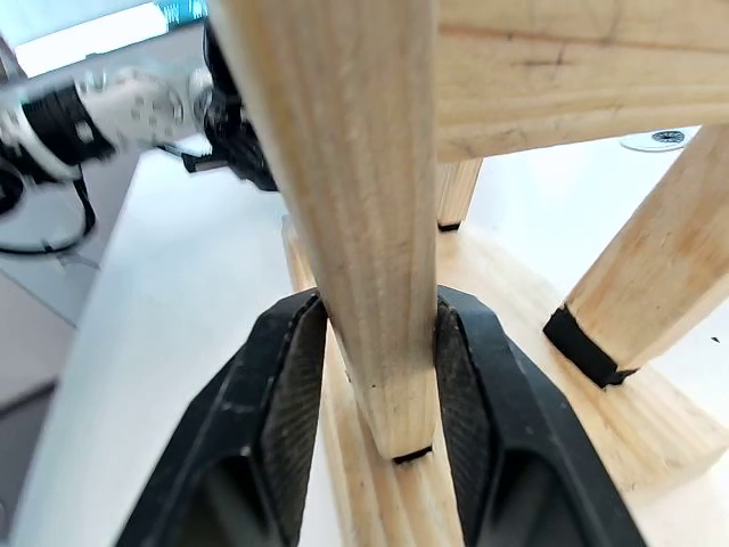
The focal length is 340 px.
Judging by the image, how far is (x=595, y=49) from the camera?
0.201 feet

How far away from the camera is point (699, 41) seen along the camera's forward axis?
0.07m

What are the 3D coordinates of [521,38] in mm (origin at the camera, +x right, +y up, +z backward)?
(24, 40, -56)

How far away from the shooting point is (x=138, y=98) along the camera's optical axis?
0.933 ft

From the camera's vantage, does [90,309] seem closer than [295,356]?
No

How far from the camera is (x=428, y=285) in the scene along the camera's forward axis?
0.246 feet

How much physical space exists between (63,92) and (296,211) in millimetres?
348

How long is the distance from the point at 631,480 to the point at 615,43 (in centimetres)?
16.9

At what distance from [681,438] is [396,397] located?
143 millimetres

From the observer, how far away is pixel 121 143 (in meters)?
0.30

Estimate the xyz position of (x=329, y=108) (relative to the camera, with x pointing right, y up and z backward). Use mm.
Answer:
(-6, 26, -50)

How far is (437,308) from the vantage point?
0.273 ft

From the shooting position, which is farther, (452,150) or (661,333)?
(661,333)

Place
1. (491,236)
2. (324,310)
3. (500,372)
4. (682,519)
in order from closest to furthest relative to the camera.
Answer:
(500,372) < (324,310) < (682,519) < (491,236)

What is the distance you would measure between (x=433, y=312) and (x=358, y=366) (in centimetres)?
2.5

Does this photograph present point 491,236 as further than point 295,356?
Yes

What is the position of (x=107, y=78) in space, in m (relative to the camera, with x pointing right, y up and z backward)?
(-0.218, 0.170, -0.284)

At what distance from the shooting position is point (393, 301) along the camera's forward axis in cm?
7.5

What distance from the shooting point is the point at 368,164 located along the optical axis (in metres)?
0.06

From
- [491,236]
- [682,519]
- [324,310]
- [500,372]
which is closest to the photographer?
[500,372]

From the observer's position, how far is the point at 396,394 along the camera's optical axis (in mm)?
103

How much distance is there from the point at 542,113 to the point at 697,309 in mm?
124

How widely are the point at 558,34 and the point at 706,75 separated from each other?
0.04 metres
